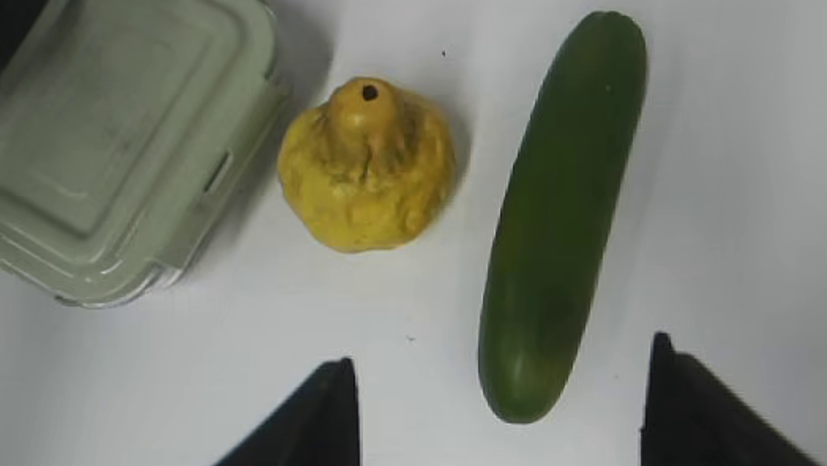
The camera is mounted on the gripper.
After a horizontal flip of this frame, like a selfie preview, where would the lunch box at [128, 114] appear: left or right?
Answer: Right
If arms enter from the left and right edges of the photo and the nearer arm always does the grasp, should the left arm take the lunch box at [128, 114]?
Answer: Yes
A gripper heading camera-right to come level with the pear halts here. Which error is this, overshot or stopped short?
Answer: Overshot
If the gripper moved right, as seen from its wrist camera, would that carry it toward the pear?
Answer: No
